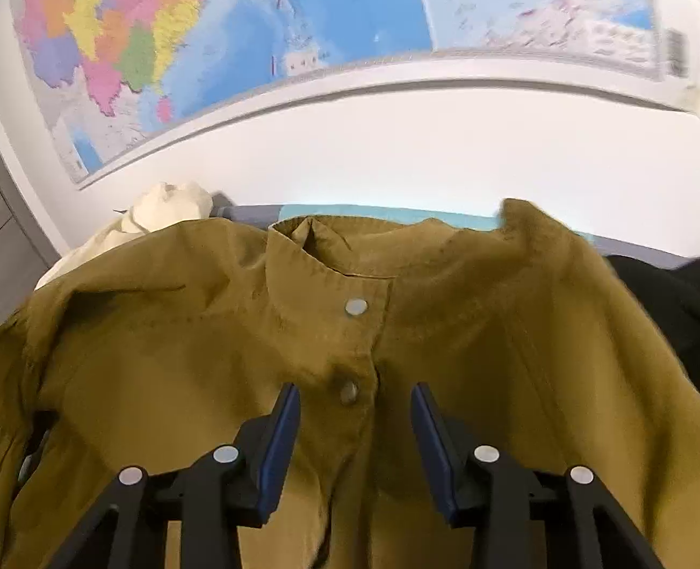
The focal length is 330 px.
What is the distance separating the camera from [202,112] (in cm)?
27.4

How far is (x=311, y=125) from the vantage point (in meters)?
0.240

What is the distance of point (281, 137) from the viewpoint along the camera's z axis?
0.260 meters

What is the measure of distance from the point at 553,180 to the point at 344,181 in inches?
6.33

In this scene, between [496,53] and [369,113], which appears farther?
[369,113]

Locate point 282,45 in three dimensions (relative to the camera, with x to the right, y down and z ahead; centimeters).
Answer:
(-5.0, -18.0, 19.8)

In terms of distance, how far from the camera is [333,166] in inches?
10.14

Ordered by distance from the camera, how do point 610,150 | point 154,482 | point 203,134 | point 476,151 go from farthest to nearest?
point 203,134
point 476,151
point 610,150
point 154,482

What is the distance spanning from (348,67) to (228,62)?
0.114 m

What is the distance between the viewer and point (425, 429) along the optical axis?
0.089 m

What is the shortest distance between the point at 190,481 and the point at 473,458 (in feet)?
0.224

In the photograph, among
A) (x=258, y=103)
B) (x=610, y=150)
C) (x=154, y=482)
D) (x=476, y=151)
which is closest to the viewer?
(x=154, y=482)

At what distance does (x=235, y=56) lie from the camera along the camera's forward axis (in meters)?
0.217

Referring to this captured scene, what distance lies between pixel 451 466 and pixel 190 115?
14.21 inches

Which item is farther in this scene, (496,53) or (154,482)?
(496,53)

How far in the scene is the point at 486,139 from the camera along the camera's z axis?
0.186 meters

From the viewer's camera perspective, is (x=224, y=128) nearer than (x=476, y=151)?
No

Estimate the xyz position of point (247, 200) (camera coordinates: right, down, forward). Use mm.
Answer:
(-108, -90, 334)

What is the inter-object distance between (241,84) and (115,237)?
0.686 ft

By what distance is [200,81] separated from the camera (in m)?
0.248

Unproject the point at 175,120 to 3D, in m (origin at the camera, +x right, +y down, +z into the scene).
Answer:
(-0.190, -0.184, 0.296)

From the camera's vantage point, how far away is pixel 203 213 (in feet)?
1.091

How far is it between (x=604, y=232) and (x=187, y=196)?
1.290ft
